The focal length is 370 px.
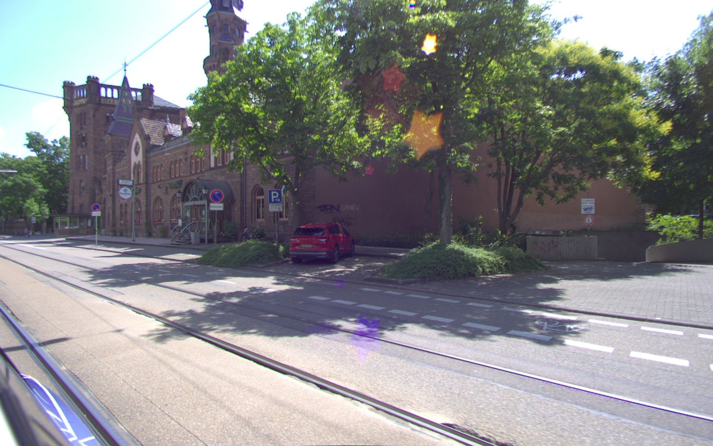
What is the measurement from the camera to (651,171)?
15.6m

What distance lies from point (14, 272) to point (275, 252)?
904 cm

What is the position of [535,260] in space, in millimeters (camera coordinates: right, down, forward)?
(5978, 1212, 11995)

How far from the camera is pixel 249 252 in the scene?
14.7 meters

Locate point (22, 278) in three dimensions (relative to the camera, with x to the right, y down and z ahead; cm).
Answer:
(-1000, 167, 1126)

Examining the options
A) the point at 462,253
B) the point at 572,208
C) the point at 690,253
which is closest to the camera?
the point at 462,253

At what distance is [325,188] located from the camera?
22392 mm

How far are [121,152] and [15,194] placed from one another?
149 feet

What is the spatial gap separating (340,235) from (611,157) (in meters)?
11.0

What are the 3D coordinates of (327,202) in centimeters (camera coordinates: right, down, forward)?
(-143, -114, 2244)

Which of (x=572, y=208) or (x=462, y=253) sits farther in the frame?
(x=572, y=208)

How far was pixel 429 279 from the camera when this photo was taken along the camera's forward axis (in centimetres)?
983

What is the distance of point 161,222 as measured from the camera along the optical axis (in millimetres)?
35121

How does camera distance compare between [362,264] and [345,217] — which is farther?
[345,217]

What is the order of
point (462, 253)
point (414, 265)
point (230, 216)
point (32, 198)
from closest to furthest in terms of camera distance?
point (414, 265) → point (462, 253) → point (230, 216) → point (32, 198)

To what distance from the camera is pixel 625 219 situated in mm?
32993

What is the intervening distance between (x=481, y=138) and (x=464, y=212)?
51.3 ft

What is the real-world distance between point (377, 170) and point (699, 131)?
16.5m

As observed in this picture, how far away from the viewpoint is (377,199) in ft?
77.8

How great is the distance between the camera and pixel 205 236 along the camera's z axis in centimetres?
2422

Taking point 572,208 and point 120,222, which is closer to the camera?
point 572,208

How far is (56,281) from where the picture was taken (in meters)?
10.7

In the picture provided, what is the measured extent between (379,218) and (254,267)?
37.8 ft
